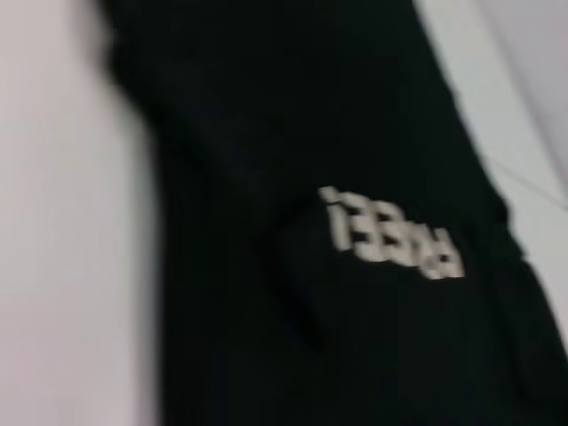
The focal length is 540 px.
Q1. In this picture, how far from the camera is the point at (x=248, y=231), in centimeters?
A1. 28.1 cm.

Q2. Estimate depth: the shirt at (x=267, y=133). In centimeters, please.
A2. About 35.2 cm.

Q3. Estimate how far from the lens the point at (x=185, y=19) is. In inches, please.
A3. The camera is 13.4 in from the point at (x=185, y=19).

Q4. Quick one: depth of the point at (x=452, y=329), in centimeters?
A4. About 41.6 cm from the camera.

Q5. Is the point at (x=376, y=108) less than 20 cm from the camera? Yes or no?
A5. No

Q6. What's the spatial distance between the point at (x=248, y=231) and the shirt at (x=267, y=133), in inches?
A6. Estimated: 3.7 in.

